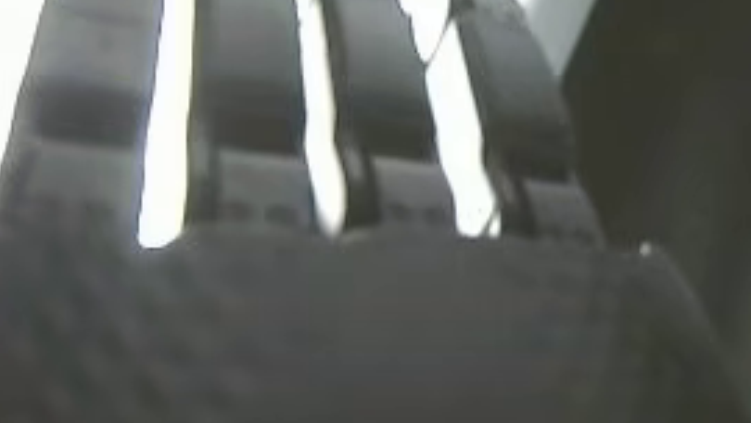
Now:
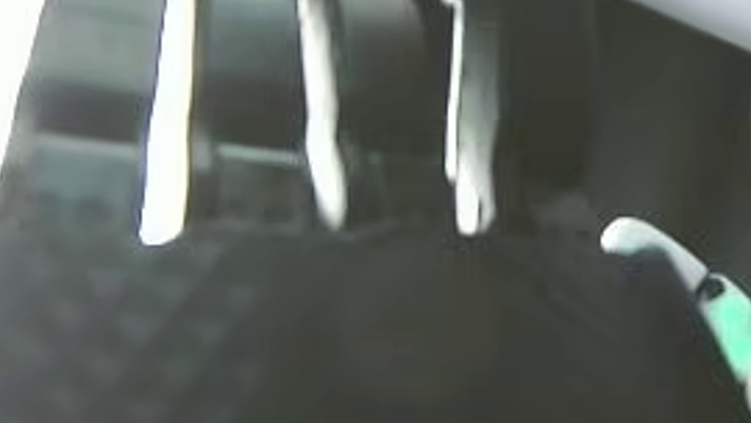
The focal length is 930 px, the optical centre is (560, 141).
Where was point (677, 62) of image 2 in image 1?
out of view
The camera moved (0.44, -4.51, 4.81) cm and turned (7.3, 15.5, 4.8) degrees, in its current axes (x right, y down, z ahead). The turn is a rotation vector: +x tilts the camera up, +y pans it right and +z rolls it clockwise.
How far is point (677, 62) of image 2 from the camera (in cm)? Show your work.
Match in image 1: out of view, so can't triangulate
Estimated depth: about 81.8 cm
